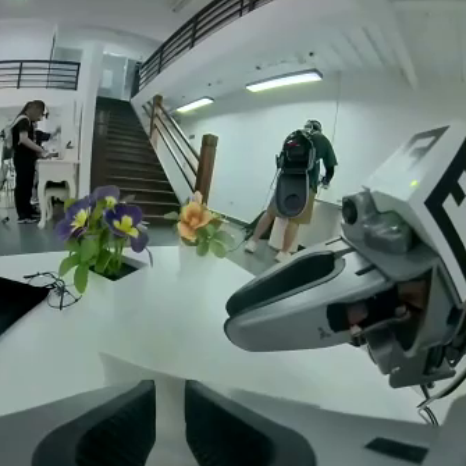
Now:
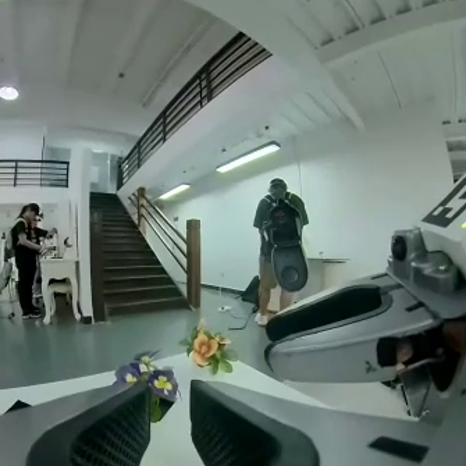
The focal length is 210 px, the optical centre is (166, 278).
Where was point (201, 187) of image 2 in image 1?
[225, 104]
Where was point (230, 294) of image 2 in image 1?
[234, 224]
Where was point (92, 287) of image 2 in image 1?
[91, 193]
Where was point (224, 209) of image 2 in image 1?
[247, 133]
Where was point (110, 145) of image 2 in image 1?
[129, 49]
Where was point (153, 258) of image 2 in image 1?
[161, 172]
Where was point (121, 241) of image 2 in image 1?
[128, 150]
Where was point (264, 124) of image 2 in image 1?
[309, 50]
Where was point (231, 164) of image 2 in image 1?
[263, 85]
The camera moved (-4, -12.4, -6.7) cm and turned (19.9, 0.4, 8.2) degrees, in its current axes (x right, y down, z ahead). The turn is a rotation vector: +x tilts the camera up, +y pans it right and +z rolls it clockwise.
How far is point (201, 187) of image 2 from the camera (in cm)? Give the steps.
In image 1: (225, 104)
Lens distortion: too large to triangulate
Depth: about 419.9 cm
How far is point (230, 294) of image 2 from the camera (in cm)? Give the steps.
In image 1: (234, 224)
Lens distortion: small
Without the rotation = (234, 224) rotated by (-19.9, -0.4, -8.2) degrees = (227, 289)
Shift in y = 289 - 294 = -5 px, too small to triangulate
Depth: about 374.6 cm
